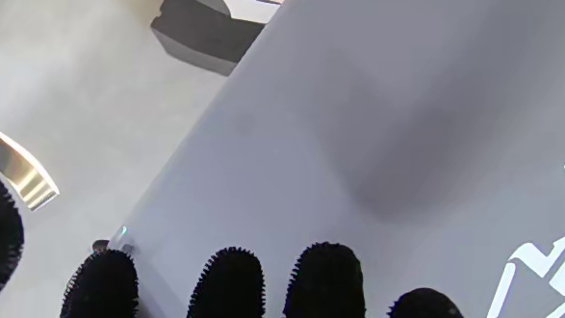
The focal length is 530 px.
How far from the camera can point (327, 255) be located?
0.440 feet

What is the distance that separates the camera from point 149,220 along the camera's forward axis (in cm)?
28.8

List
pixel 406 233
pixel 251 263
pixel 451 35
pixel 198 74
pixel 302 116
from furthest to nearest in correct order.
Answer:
1. pixel 198 74
2. pixel 302 116
3. pixel 451 35
4. pixel 406 233
5. pixel 251 263

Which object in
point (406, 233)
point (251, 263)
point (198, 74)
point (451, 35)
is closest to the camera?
point (251, 263)

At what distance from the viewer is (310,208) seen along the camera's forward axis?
0.238 m

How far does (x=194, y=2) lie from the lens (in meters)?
0.802

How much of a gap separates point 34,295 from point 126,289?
0.710m

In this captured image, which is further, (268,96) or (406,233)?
(268,96)

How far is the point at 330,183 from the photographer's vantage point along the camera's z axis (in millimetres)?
239

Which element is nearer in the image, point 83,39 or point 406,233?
point 406,233

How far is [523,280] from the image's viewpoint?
0.833 ft

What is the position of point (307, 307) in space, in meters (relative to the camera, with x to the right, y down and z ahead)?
(0.006, 0.035, 0.126)

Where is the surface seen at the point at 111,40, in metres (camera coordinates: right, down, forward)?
(-0.267, -0.185, 0.809)

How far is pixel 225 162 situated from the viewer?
279 mm

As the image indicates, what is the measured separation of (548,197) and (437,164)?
0.054 m

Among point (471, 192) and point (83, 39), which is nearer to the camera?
point (471, 192)

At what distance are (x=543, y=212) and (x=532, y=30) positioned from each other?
0.072 meters

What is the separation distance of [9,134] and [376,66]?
0.734 meters

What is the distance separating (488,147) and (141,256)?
169 mm

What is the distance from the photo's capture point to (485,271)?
0.770 ft

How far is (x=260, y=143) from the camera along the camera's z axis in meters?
0.273

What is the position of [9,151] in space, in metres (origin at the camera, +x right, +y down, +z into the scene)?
(-0.455, -0.017, 0.816)

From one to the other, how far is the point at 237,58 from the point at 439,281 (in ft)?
1.917
